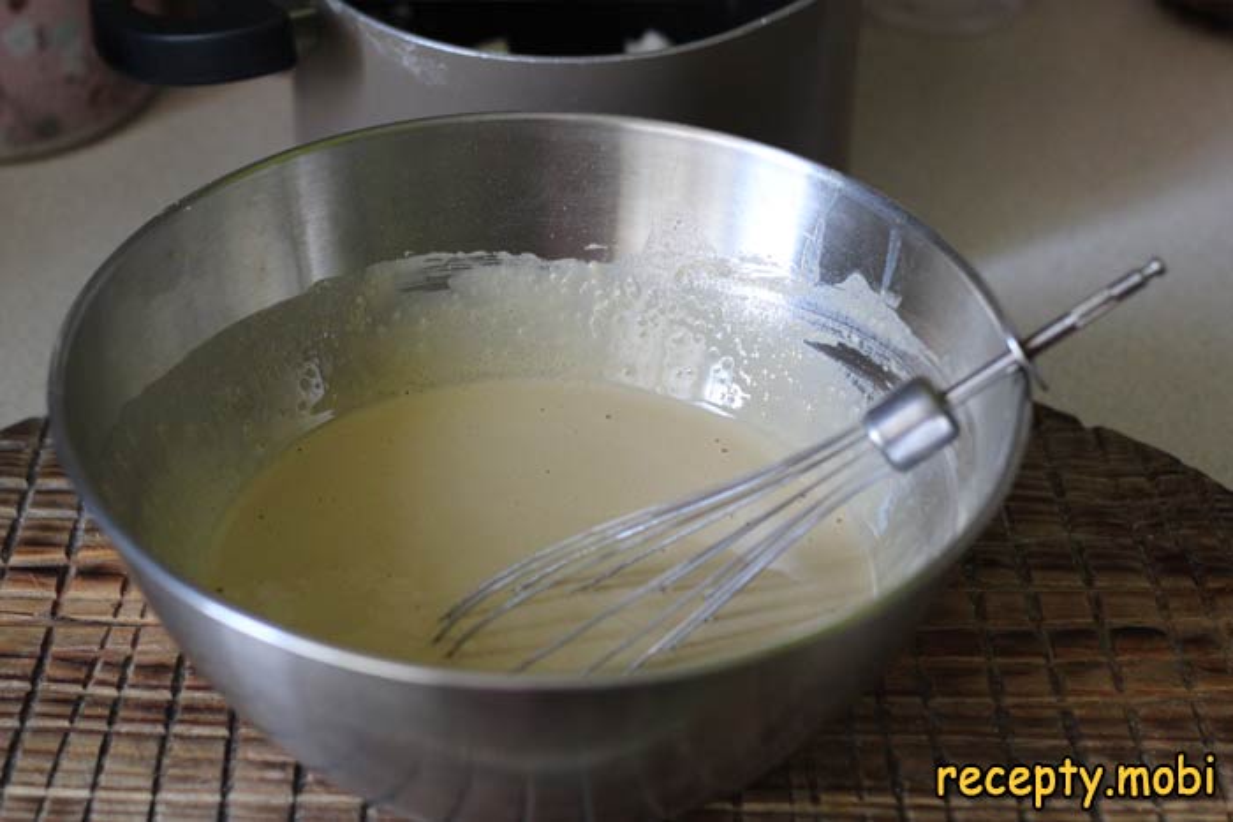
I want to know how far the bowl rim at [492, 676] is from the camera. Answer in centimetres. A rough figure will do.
Its depth is about 53 cm.
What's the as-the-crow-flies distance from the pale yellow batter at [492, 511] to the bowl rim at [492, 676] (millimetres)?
roughly 166 mm
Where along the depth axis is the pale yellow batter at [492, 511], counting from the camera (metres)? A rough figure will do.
Close to 0.70 m.
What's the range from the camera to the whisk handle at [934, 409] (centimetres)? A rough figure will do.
59 cm.
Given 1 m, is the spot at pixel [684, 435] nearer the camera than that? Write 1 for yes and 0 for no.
1
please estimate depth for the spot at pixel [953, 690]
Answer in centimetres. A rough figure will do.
I'd say 65 cm.
